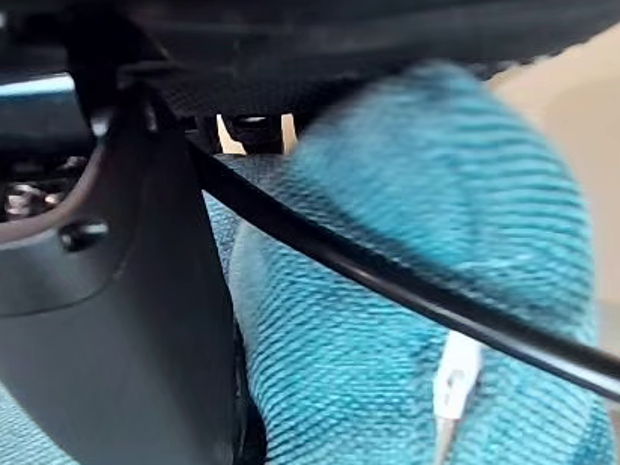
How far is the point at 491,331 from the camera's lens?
63 mm

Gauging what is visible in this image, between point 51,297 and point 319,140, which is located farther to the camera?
point 319,140

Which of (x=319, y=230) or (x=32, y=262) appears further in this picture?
(x=319, y=230)

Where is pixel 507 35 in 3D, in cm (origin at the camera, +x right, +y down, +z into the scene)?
(2.4, -2.4, 5.8)

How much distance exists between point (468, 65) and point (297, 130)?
0.091 feet

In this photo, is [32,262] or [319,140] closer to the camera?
[32,262]

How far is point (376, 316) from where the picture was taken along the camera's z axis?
2.77 inches

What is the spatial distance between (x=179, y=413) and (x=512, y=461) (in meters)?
0.052

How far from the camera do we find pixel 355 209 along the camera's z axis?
0.066 m

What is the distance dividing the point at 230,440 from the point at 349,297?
0.095 ft

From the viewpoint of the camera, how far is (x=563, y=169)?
0.064 meters

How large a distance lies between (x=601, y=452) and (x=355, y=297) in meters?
0.049

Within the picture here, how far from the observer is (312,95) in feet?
0.220

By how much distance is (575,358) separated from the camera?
2.53 inches

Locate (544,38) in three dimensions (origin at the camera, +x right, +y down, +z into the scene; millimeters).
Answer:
(29, -24, 60)

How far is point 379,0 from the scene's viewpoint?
50 millimetres

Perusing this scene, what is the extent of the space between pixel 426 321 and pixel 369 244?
15 millimetres

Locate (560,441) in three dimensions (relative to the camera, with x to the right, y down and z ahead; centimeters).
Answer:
(3.8, 3.2, 7.4)

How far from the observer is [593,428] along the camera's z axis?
7.8 cm

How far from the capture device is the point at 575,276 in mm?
66

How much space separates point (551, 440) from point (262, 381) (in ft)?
0.149
